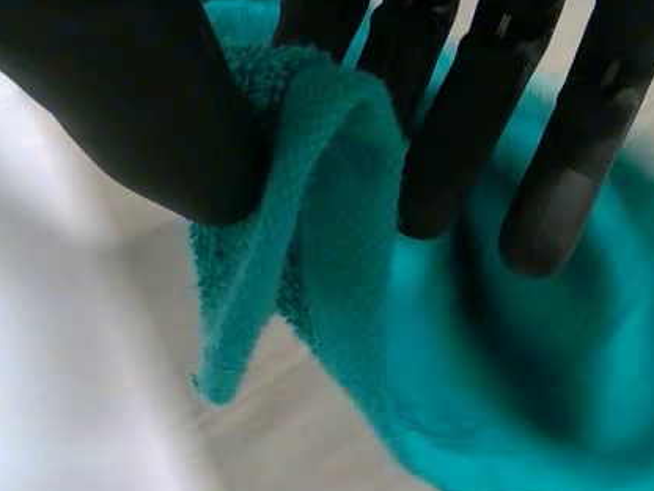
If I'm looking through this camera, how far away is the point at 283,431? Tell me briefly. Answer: The z-distance from the camera to the point at 283,431 is 59.0 cm.
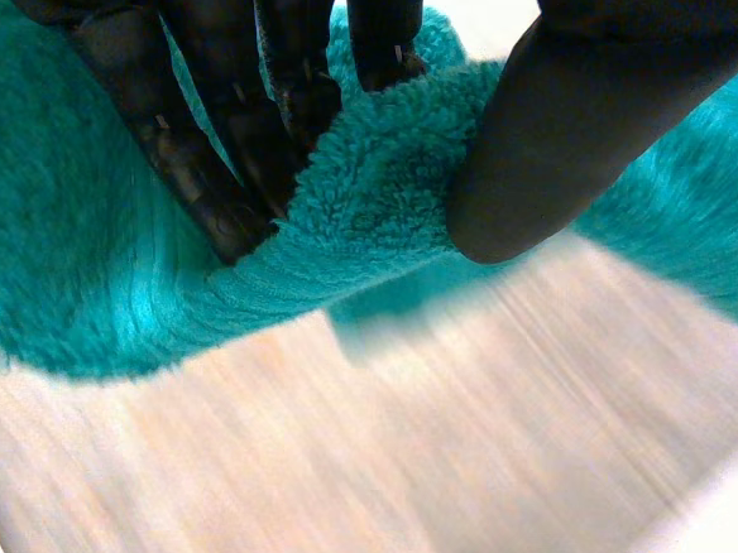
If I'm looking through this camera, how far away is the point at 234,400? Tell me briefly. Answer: The z-distance from the camera to the point at 234,400 is 51.5 cm.
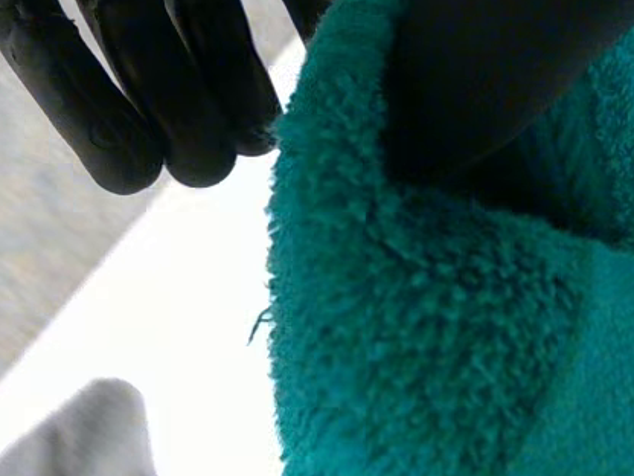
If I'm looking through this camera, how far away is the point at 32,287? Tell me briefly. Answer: The z-distance from the camera to the point at 32,287 is 58.3 cm.
